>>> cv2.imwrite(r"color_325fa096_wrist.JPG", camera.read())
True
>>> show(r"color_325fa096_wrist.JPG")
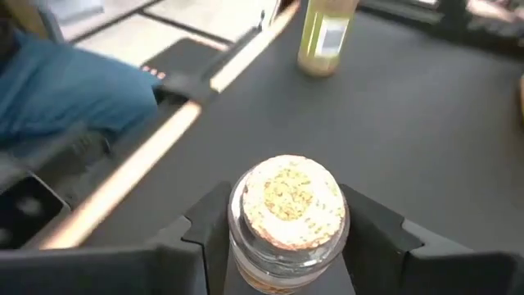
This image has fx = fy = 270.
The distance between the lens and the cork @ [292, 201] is 8 cm.
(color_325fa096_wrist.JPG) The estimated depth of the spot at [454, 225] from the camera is 18 cm.
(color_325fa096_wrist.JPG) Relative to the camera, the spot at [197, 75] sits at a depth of 26 cm.
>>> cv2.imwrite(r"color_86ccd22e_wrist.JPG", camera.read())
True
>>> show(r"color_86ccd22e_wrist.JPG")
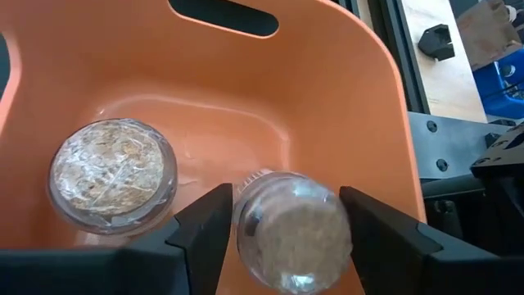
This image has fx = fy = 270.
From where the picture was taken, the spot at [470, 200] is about 11 cm away.
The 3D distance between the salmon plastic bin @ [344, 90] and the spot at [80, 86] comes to 12 cm.
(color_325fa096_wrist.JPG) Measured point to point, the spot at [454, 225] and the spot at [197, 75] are 25 cm apart.
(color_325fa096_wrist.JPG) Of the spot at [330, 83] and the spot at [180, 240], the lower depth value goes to the spot at [180, 240].
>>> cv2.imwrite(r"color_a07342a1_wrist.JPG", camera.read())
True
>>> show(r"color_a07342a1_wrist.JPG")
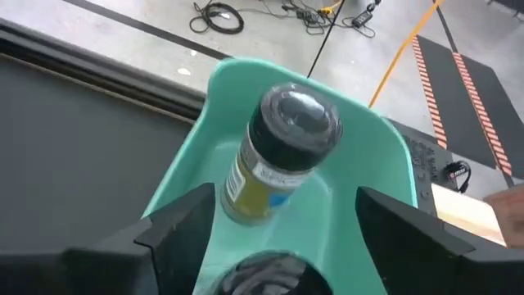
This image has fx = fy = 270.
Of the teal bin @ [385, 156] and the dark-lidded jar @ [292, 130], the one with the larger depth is the teal bin.
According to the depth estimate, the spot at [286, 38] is 191 cm from the camera.
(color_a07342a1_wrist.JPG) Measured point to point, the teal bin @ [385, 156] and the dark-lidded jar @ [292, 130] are 10 cm apart.
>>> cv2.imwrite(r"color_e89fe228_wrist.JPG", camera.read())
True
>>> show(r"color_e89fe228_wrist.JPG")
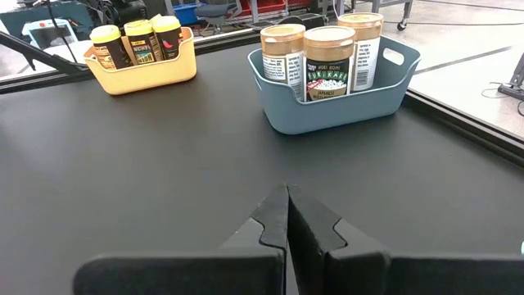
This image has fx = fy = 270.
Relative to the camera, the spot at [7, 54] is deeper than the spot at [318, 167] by 286 cm.
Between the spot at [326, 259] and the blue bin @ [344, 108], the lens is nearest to the spot at [326, 259].
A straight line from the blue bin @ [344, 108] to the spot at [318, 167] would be 9 cm long.
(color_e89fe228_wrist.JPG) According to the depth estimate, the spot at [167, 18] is 50 cm from the camera.
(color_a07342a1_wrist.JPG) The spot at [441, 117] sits 195 cm from the camera.
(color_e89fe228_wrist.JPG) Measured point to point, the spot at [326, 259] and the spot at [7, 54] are 451 cm apart.
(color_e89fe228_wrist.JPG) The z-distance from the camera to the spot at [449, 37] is 322 cm.
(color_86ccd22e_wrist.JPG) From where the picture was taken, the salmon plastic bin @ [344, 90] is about 13 cm away.
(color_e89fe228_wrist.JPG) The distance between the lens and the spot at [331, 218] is 7 cm.
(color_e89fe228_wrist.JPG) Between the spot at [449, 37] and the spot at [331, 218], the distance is 412 cm.
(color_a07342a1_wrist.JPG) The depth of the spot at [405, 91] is 200 cm.
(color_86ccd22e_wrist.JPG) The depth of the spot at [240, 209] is 9 cm.
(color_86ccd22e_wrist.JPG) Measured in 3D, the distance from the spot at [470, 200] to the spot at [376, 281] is 7 cm.
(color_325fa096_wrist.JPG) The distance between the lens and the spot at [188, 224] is 7 cm.
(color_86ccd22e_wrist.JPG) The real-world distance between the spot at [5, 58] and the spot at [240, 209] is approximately 15 cm.
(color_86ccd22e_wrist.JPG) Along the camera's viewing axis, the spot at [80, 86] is 12 cm out.
